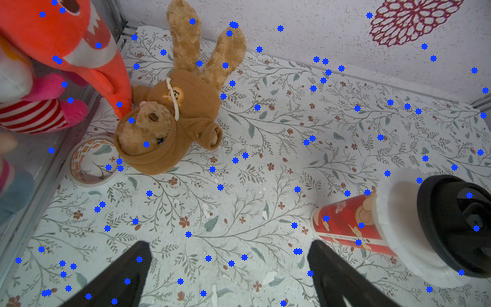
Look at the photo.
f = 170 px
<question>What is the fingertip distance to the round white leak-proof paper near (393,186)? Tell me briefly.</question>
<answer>Roughly 217 millimetres.</answer>
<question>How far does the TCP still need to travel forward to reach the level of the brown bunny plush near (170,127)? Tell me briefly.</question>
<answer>Approximately 195 millimetres.</answer>
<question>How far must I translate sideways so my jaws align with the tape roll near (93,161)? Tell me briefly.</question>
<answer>My estimate is 262 millimetres to the left.</answer>
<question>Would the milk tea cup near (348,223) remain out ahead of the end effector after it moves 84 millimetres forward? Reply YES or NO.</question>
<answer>YES</answer>
